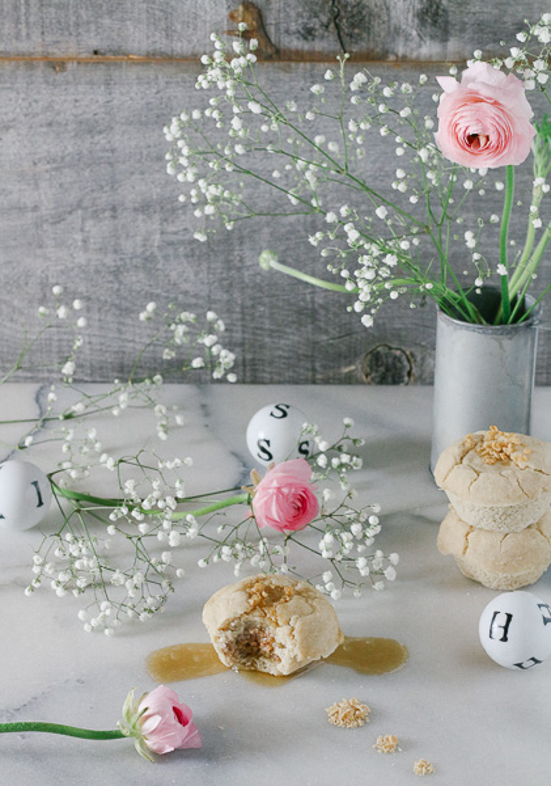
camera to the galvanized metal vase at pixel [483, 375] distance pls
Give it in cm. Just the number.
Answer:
95.1
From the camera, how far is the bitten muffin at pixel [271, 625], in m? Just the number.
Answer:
0.842
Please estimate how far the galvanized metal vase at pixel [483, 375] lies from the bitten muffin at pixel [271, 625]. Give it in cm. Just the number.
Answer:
21.5
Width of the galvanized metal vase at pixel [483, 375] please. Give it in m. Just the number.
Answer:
0.062
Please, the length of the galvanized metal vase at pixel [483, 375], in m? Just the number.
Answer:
0.120
